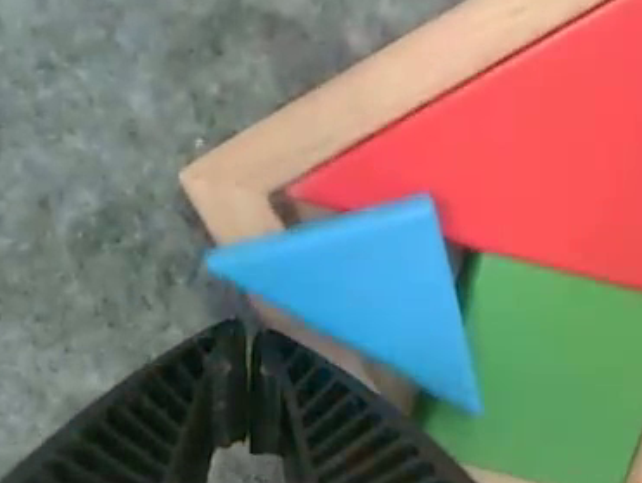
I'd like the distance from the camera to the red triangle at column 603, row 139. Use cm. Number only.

12.1

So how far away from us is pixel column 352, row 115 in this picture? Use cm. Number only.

11.8

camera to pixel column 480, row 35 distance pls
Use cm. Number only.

11.7

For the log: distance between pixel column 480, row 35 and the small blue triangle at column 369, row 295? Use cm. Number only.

4.2

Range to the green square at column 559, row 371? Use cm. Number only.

12.7

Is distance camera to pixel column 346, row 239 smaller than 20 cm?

yes

